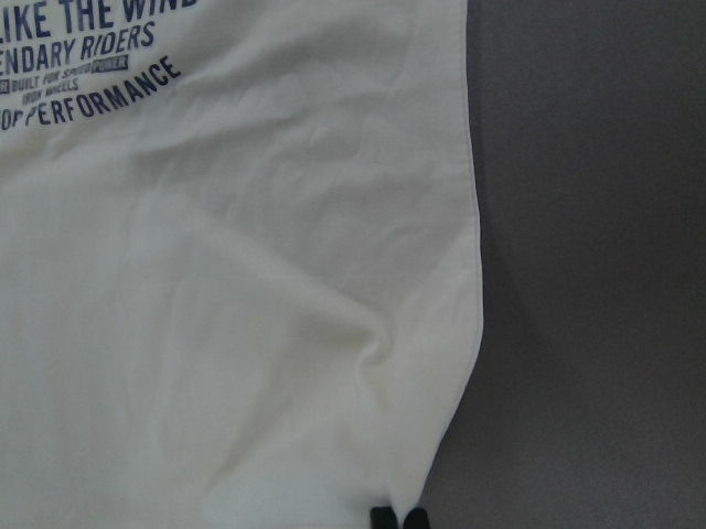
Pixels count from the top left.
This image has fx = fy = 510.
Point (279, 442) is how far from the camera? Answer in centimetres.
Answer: ~22.8 centimetres
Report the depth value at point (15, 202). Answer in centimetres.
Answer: ~24.8 centimetres
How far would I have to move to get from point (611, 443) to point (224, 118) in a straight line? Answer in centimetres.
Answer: ~22.0 centimetres
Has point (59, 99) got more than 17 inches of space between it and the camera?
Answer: No
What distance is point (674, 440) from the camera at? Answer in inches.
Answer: ~8.2 inches
